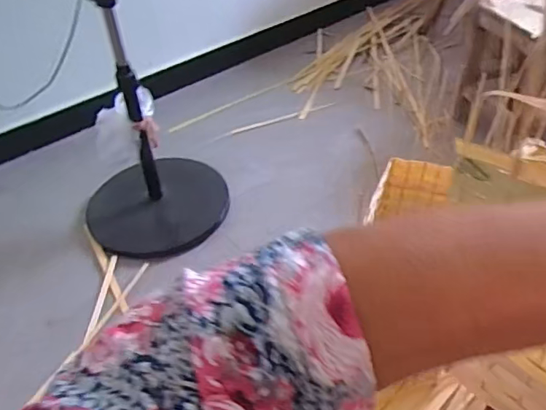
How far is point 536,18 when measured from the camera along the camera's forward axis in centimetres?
125.1

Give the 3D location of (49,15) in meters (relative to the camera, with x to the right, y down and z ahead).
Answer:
(-0.714, -0.604, 1.652)

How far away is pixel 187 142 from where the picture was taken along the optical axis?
1.651m

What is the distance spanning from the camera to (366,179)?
4.775 feet

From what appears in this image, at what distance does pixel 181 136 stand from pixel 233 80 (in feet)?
1.003

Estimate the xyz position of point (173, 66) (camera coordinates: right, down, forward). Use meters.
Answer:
(-0.275, -0.383, 1.432)

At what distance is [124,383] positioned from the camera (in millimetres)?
180

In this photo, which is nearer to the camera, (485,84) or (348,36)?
(485,84)

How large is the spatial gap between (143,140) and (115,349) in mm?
1076

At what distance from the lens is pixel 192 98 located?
5.686ft

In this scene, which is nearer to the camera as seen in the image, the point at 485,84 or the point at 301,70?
the point at 485,84

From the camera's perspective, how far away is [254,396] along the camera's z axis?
0.173 metres

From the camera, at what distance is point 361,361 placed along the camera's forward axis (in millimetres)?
176

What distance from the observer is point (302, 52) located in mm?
2001

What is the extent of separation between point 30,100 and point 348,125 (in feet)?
3.178

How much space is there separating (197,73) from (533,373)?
4.188 ft

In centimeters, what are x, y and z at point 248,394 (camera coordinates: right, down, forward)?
(-0.8, 6.3, 17.2)

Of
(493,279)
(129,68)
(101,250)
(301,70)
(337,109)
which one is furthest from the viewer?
(301,70)

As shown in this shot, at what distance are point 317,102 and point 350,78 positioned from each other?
8.13 inches

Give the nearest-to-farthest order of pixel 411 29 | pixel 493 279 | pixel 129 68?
pixel 493 279
pixel 129 68
pixel 411 29

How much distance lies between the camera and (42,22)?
1621mm

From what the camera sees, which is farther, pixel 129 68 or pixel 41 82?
pixel 41 82

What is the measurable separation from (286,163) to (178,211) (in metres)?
0.382
